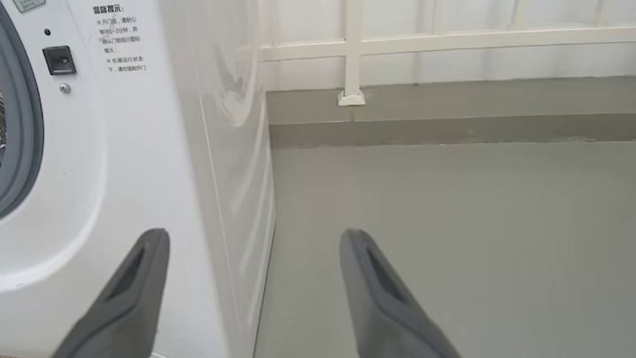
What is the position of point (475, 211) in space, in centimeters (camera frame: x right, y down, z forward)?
(28.6, 6.0, 86.5)

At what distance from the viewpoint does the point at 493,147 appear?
105.1cm

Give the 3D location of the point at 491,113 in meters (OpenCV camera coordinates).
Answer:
(0.384, -0.150, 1.051)

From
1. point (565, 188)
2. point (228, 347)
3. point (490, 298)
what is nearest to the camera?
point (228, 347)

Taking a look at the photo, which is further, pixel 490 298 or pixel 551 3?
pixel 551 3

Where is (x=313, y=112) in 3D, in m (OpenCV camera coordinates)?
(-0.015, -0.168, 1.095)

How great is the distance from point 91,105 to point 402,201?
67.4cm

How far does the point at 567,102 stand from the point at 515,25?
0.695 feet

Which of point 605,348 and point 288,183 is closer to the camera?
point 605,348

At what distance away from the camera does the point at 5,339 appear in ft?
1.52

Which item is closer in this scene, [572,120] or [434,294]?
[434,294]

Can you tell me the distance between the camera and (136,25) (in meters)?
0.28

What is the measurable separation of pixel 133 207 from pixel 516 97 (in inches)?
39.73

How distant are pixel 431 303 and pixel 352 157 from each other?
0.44 metres

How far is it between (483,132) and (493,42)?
0.21 metres

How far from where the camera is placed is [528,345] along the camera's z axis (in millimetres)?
624

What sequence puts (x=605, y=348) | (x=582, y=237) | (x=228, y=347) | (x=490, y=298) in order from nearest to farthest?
(x=228, y=347) → (x=605, y=348) → (x=490, y=298) → (x=582, y=237)

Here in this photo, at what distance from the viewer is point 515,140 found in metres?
1.07

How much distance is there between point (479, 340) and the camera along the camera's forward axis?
2.063 feet

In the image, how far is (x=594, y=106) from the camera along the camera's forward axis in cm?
105.6

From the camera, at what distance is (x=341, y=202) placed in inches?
35.42

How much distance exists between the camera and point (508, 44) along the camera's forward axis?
3.497 ft

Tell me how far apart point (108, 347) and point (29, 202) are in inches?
15.83
